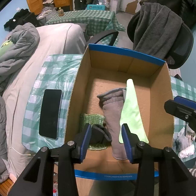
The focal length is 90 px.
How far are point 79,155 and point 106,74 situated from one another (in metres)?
0.278

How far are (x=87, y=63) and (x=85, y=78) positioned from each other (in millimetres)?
44

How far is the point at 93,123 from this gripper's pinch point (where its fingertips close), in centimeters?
11.8

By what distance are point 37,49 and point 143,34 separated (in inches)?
36.45

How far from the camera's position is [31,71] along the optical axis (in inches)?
24.57

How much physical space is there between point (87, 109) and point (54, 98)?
0.385 feet

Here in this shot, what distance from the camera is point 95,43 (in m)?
0.455

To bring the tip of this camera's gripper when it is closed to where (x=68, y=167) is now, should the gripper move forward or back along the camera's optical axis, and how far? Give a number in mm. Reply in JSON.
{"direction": "back", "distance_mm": 79}

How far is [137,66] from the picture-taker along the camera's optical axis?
0.844 feet

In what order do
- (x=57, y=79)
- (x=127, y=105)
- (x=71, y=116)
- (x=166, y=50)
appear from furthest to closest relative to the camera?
(x=166, y=50) → (x=57, y=79) → (x=127, y=105) → (x=71, y=116)

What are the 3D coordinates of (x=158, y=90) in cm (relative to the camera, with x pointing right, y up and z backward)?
(18.2, 2.5, -23.6)

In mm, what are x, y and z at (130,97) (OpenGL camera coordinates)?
(83, 3, -225)

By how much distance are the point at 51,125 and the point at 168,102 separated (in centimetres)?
30.2

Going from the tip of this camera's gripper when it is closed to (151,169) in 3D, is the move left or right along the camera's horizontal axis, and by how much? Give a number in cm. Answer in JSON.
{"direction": "right", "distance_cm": 2.5}

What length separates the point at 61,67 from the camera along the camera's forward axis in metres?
0.322

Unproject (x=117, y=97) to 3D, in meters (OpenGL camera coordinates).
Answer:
(0.049, 0.002, -0.227)

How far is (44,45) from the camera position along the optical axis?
697mm

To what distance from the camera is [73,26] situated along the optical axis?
0.800m

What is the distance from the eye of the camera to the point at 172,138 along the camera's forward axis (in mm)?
142

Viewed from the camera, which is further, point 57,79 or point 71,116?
point 57,79

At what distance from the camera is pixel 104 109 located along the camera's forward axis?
237mm

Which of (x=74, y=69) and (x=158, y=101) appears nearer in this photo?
(x=158, y=101)

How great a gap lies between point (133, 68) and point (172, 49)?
1.441 ft

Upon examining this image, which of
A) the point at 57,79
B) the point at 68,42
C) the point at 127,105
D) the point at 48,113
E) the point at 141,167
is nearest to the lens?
the point at 141,167

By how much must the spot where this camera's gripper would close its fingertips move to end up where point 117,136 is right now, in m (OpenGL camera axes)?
(0.038, -0.055, -0.085)

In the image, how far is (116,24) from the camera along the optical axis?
125.3 centimetres

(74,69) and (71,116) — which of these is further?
(74,69)
